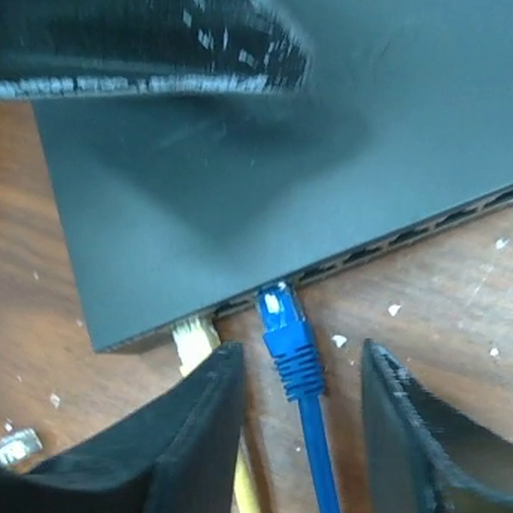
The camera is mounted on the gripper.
Which way, right or left, should the view swing so the shot moves off the yellow plug at x=194, y=339 and onto the flat black rectangular switch at x=442, y=82? Right.
If the robot pushed the yellow plug at x=194, y=339 sideways toward the flat black rectangular switch at x=442, y=82, would it push to the left or right, as seen by the camera? Right.
Reading the photo row by row from the top, which of the yellow plug at x=194, y=339 or the flat black rectangular switch at x=442, y=82 would you reach first? The flat black rectangular switch.
